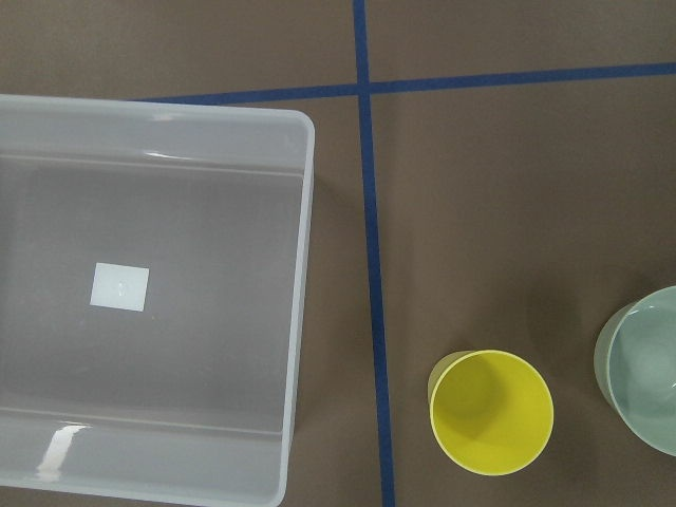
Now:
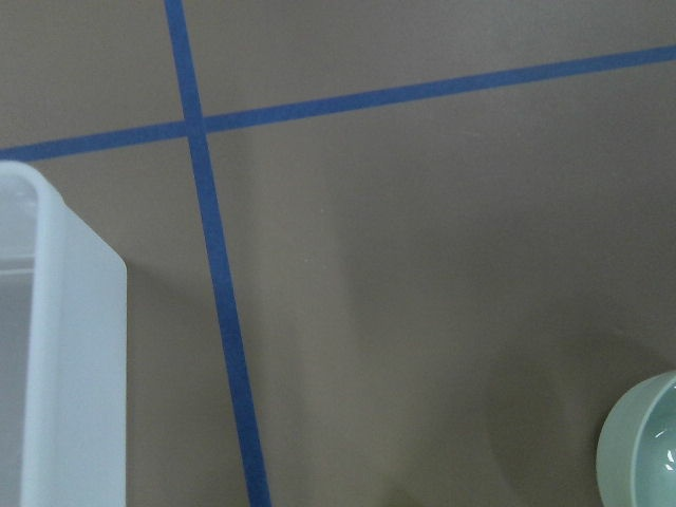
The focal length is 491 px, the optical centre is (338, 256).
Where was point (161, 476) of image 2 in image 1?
[321, 305]
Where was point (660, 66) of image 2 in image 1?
out of view
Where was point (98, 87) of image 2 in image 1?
[303, 54]
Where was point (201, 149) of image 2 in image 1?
[365, 105]
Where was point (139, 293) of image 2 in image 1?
[318, 195]
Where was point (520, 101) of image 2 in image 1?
[596, 94]
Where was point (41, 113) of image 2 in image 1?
[266, 69]
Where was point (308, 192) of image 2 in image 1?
[433, 143]
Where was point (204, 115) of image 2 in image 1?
[370, 81]
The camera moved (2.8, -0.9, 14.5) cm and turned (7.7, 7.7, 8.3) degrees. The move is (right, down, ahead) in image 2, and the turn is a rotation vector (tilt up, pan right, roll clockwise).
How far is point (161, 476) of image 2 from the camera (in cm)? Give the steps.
Same point in image 1: (321, 305)
Lens distortion: small
Corrected for the turn = (321, 305) rotated by (-7.7, -7.7, -8.3) degrees = (266, 381)
Parallax in x = 266 - 161 = 105 px
Pixels from centre = 266 - 338 = -72 px
Depth = (focal length * move right - pixels from centre * move ahead) / parallax = (491 * 2.8 - (-72) * 14.5) / 105 = (1374.8 - (-1044)) / 105 = 2418.8 / 105 = 23.0 cm
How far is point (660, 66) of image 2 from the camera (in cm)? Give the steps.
Same point in image 1: out of view, so can't triangulate
Depth ≈ 30.4 cm
